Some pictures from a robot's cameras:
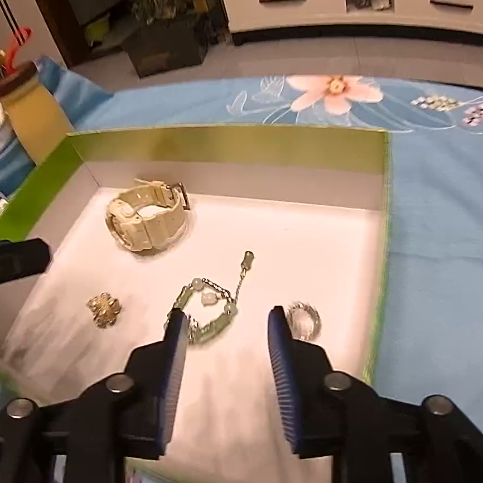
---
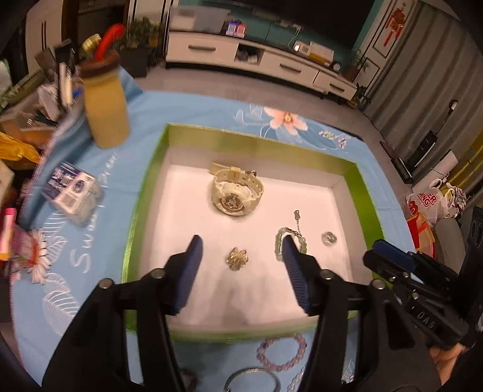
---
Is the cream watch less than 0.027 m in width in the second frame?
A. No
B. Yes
A
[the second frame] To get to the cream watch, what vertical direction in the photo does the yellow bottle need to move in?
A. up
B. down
B
